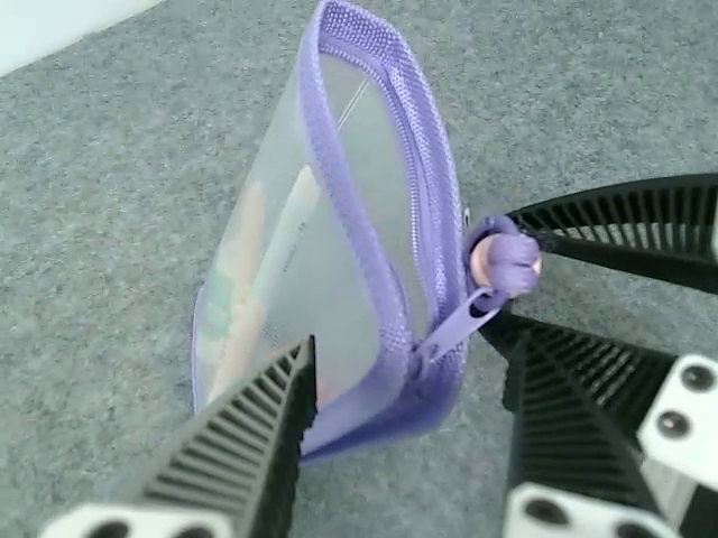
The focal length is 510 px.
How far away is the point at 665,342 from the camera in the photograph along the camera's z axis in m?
0.33

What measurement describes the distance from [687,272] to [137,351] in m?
0.28

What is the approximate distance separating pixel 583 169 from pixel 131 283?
0.34 metres

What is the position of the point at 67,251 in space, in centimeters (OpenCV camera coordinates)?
(-19.0, -1.1, 33.4)

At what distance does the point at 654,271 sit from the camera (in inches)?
5.04

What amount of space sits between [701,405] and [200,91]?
39.9cm

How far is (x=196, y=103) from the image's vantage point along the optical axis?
15.73 inches

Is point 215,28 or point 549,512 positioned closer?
point 549,512

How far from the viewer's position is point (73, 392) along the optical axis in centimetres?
29.3

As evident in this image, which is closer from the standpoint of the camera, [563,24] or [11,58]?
[11,58]

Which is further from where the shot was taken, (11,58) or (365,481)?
(11,58)

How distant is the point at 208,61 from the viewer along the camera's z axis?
42.1 cm

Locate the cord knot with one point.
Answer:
[505, 256]

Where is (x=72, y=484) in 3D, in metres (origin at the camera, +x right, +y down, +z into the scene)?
(-0.153, 0.116, 0.272)

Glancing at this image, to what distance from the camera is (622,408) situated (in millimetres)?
110

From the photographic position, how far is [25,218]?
1.128 feet

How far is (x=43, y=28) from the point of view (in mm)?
400

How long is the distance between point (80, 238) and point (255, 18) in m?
0.25
